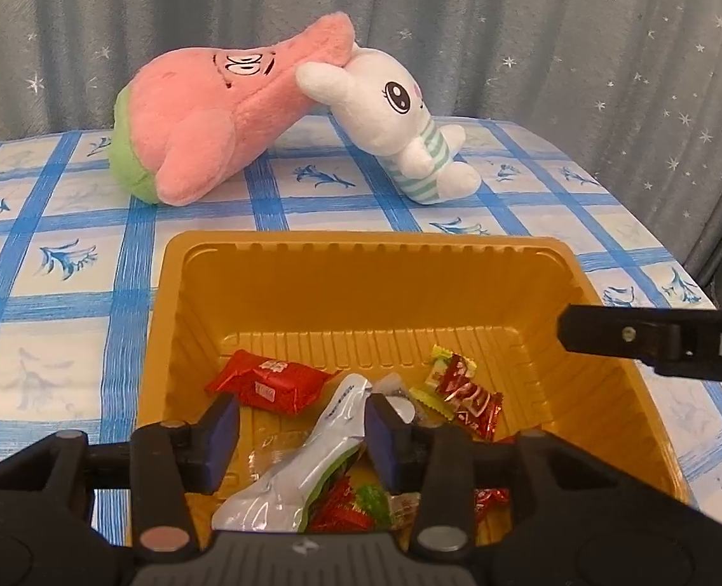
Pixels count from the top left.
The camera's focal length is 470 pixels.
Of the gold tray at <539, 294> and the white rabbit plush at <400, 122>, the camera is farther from the white rabbit plush.
